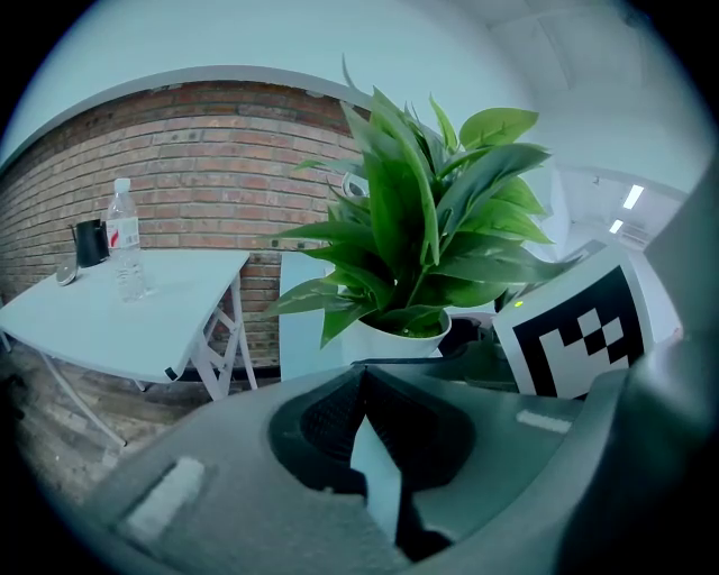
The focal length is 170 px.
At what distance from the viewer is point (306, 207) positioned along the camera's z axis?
62.0 centimetres

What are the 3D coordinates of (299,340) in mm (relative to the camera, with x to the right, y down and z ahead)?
(-83, 76, 213)

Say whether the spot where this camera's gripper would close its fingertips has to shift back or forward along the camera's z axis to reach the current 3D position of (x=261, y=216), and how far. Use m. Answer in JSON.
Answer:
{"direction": "forward", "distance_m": 0.453}

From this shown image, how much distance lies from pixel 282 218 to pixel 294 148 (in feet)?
0.899

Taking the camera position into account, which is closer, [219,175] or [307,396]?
[307,396]

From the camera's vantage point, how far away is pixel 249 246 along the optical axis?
58.5cm

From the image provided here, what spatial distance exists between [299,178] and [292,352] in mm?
636

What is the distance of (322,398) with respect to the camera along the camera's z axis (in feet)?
0.211

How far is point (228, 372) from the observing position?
0.354 meters

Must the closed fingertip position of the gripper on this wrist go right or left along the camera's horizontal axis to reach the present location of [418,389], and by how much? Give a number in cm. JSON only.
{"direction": "right", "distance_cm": 1.9}

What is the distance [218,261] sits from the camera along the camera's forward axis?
16.93 inches

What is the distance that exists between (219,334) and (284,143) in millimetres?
870

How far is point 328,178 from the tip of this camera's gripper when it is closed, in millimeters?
706

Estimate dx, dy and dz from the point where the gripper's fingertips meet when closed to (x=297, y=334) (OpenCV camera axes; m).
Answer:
(-0.098, 0.016, 0.115)

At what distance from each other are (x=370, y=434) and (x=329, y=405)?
9.2 cm

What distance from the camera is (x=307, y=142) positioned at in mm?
519

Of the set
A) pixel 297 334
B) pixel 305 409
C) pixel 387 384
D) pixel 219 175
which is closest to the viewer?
pixel 305 409

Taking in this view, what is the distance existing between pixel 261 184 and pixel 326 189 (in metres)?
0.251

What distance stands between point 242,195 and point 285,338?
59.8cm

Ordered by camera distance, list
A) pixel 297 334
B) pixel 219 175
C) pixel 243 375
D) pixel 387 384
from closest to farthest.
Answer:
pixel 387 384
pixel 297 334
pixel 219 175
pixel 243 375

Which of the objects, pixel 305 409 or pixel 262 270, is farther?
pixel 262 270

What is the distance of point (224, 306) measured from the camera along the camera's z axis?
1.934ft

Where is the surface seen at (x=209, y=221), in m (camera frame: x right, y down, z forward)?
(-0.564, -0.234, 0.485)

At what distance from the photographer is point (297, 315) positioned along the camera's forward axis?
268 mm

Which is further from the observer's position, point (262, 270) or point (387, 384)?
point (262, 270)

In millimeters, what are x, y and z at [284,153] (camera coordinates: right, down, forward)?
(-285, -490, 507)

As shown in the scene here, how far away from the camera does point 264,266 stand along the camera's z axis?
25.09 inches
